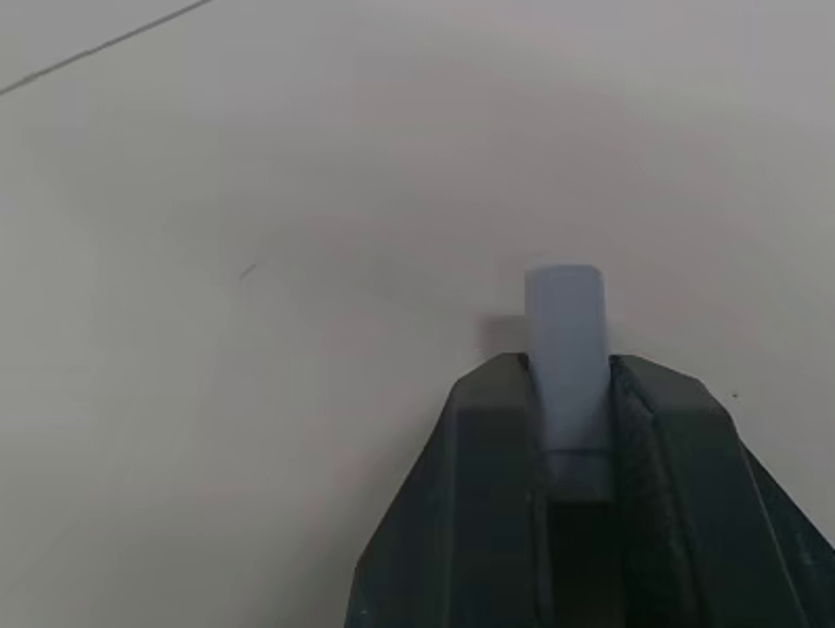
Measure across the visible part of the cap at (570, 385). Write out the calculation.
Physical size: about 2.7 cm
Opposite edges: (562, 267), (578, 500)
Size in the image = sqrt((578 - 562)^2 + (500 - 267)^2) = 234 px
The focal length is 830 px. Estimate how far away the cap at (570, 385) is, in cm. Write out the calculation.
Distance from the camera = focal length * physical size / size in the image = 830 * 2.7 / 234 = 9.6 cm
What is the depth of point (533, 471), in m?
0.07
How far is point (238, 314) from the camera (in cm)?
11.0
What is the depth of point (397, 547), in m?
0.07
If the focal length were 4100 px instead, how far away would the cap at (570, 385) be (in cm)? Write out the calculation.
Distance from the camera = focal length * physical size / size in the image = 4100 * 2.7 / 234 = 47.3 cm
